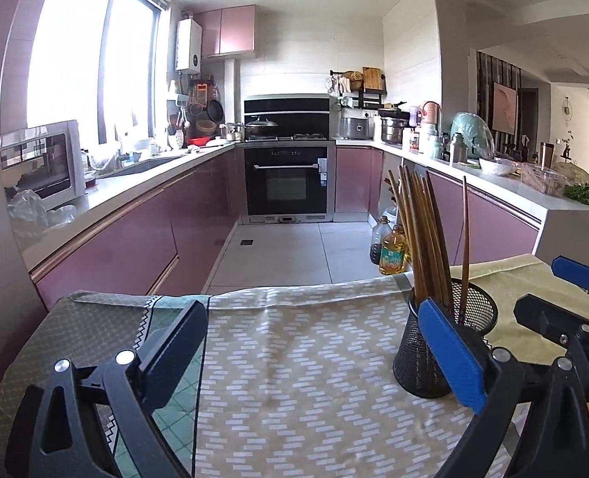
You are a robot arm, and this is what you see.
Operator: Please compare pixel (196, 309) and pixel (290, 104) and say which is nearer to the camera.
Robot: pixel (196, 309)
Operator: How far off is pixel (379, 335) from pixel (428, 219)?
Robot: 15.2 cm
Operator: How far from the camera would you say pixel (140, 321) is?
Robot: 30.4 cm
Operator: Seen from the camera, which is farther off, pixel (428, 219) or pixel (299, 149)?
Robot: pixel (299, 149)
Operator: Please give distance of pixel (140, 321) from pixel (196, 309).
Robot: 27.9 cm
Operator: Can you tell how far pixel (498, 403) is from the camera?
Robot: 4.2 cm
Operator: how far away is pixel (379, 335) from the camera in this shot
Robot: 29.6 cm
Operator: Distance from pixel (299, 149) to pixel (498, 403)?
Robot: 234.2 cm
